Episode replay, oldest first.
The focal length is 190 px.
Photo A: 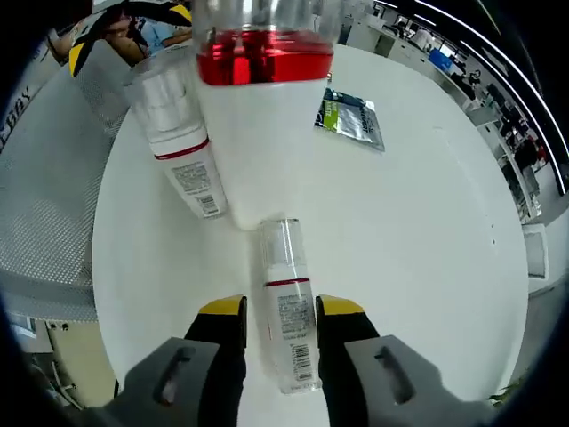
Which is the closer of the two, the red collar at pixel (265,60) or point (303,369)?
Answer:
The red collar at pixel (265,60)
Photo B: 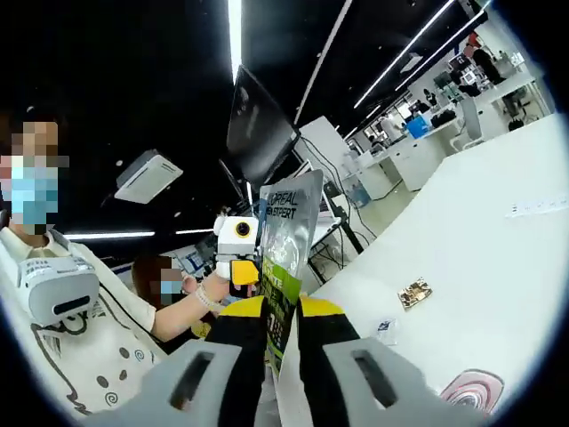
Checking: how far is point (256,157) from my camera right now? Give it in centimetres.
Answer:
78.9 centimetres
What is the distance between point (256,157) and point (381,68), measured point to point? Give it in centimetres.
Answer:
512.7 centimetres
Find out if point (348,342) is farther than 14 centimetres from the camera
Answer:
No
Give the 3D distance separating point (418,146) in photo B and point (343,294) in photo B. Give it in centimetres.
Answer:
247.4 centimetres
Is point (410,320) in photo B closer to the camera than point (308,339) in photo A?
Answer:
No
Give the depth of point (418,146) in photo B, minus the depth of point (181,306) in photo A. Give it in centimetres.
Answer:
179.2 centimetres
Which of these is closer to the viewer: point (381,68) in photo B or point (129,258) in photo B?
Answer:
Point (381,68) in photo B
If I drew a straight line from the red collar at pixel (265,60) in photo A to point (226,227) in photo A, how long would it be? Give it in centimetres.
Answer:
12.6 centimetres
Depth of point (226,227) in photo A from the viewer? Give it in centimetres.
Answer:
14.4 centimetres
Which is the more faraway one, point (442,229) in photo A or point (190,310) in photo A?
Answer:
Point (442,229) in photo A
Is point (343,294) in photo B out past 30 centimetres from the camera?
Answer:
Yes
